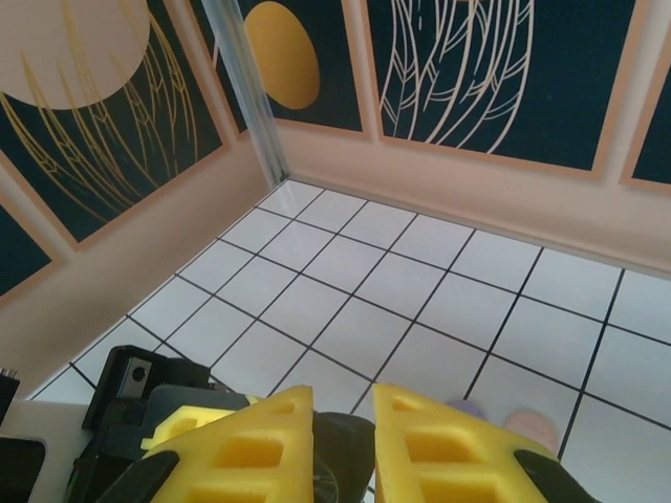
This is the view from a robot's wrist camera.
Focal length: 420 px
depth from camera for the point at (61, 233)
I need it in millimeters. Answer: 612 mm.
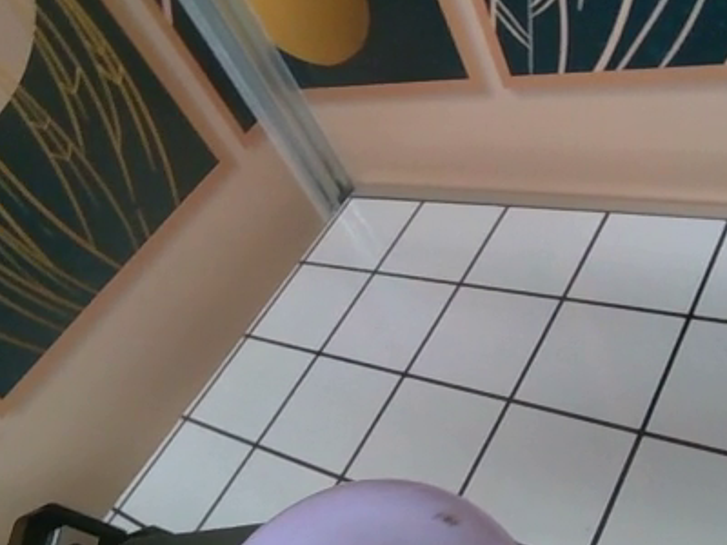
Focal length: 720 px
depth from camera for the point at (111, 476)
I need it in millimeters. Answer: 667 mm.
